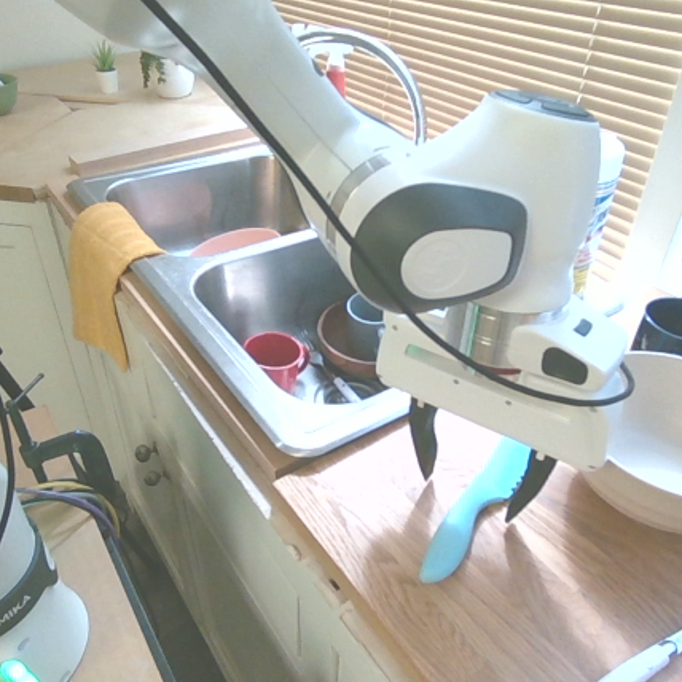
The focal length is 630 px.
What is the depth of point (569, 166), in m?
0.374
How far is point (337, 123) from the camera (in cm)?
44.1
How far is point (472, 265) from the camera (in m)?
0.374
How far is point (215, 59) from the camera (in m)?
0.376
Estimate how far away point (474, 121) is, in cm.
37.9
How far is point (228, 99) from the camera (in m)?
0.409
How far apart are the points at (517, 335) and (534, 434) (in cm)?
9.6
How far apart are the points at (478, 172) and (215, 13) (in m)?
0.167
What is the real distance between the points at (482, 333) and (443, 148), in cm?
13.5
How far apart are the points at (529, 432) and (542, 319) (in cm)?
10.2
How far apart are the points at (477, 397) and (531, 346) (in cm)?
8.5
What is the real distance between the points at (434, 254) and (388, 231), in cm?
3.1
